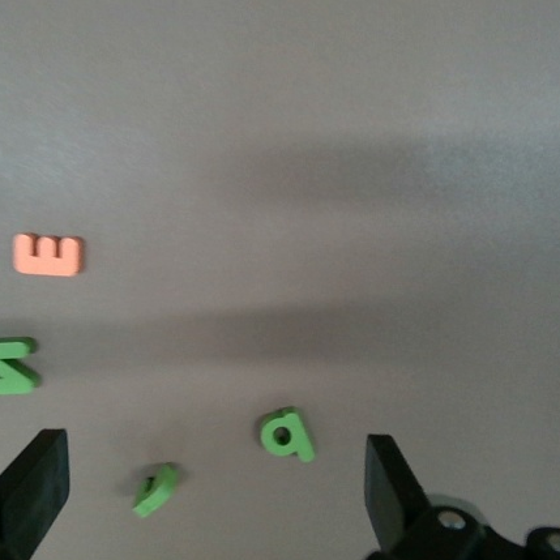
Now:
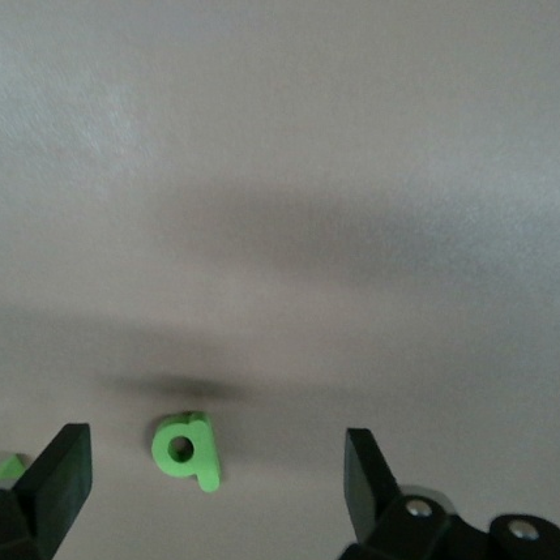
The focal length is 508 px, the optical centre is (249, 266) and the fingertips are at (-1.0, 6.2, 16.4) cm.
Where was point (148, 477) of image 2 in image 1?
[262, 460]
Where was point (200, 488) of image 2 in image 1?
[301, 461]
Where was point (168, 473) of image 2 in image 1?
[276, 454]
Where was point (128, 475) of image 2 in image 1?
[247, 462]
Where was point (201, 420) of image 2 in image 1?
[292, 413]
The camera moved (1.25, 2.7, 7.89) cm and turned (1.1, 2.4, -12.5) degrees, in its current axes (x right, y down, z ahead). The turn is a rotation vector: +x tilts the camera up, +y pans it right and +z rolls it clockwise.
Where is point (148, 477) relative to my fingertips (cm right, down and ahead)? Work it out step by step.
Match in image 1: (262, 460)
Lens distortion: small
With the camera's turn undone = (262, 460) rotated by (-1.1, -2.4, 12.5) degrees = (197, 467)
Parallax in x = 197 - 148 = 49 px
Pixels from centre = 197 - 249 = -52 px
Depth = (focal length × move right - pixels from centre × move ahead) / parallax = (508 × 1.25 - (-52) × 7.89) / 49 = (635 - (-410.28)) / 49 = 1045.28 / 49 = 21.3 cm
Right of the camera = (x - centre x) × depth / focal length = (148 - 249) × 21.3 / 508 = -4.2 cm
Down from the camera = (y - centre y) × depth / focal length = (477 - 266) × 21.3 / 508 = 8.8 cm
Offset = (right, down, depth) - fingertips = (-4.2, 8.8, 21.3) - (-1.0, 6.2, 16.4) = (-3.2, 2.6, 4.9) cm
Between the fingers? no
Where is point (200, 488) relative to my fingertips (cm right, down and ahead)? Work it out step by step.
Match in image 1: (301, 461)
Lens distortion: small
With the camera's turn undone = (301, 461) rotated by (-1.1, -2.4, 12.5) degrees = (235, 476)
Parallax in x = 235 - 200 = 35 px
Pixels from centre = 235 - 249 = -14 px
Depth = (focal length × move right - pixels from centre × move ahead) / parallax = (508 × 1.25 - (-14) × 7.89) / 35 = (635 - (-110.46)) / 35 = 745.46 / 35 = 21.3 cm
Right of the camera = (x - centre x) × depth / focal length = (200 - 249) × 21.3 / 508 = -2.1 cm
Down from the camera = (y - centre y) × depth / focal length = (488 - 266) × 21.3 / 508 = 9.3 cm
Offset = (right, down, depth) - fingertips = (-2.1, 9.3, 21.3) - (-1.0, 6.2, 16.4) = (-1.1, 3.1, 4.9) cm
Between the fingers? no
